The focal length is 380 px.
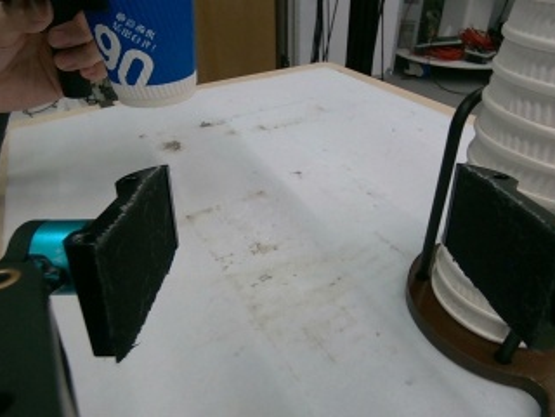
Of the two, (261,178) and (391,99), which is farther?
(391,99)

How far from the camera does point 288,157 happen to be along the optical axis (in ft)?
1.34

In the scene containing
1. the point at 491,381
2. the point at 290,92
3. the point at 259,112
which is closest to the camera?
the point at 491,381

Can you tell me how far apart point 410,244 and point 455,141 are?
4.50 inches

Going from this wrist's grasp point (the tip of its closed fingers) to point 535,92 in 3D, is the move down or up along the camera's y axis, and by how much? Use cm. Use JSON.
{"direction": "up", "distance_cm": 5.1}

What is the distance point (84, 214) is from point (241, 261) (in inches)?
6.15

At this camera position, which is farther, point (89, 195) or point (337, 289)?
point (89, 195)

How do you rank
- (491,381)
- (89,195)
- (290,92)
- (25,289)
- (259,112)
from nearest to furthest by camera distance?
(25,289) → (491,381) → (89,195) → (259,112) → (290,92)

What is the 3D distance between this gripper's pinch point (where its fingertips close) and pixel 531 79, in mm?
109

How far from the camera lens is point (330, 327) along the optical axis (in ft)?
0.75

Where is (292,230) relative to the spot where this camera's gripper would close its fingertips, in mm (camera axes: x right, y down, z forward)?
(2, 11, 194)

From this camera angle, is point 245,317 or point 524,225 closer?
point 524,225

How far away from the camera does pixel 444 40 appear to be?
296.1 centimetres

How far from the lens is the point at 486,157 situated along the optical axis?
173mm

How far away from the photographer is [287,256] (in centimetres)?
28.0

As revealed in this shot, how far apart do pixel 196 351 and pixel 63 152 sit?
12.89 inches

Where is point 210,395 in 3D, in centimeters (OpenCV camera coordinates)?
(-3.5, 9.7, 19.6)

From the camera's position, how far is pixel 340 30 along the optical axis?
151.5cm

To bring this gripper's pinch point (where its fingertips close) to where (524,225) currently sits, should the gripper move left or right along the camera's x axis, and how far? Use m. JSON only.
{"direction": "right", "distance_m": 0.044}

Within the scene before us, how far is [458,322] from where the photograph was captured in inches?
8.42

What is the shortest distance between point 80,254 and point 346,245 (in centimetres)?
23.9

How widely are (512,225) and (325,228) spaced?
22.2 centimetres

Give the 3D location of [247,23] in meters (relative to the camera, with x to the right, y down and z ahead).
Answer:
(-0.151, -0.922, 1.875)

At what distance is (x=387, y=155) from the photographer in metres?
0.41

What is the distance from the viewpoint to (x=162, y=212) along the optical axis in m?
0.10

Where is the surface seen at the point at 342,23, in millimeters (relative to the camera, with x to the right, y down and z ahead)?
(261, -741, 1502)

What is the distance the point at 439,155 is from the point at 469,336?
242 mm
